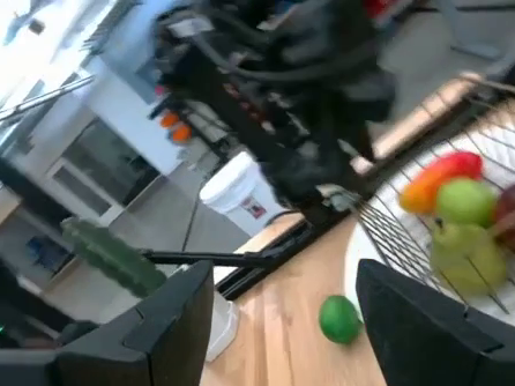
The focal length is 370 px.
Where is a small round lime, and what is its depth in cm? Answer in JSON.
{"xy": [337, 313], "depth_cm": 48.4}
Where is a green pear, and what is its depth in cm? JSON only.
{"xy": [467, 255], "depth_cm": 37.4}
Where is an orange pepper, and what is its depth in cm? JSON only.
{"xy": [461, 163], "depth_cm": 49.0}
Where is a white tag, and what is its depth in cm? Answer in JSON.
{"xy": [196, 24], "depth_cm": 42.3}
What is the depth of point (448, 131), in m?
0.634
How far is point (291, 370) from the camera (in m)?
0.533
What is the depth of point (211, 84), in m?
0.591
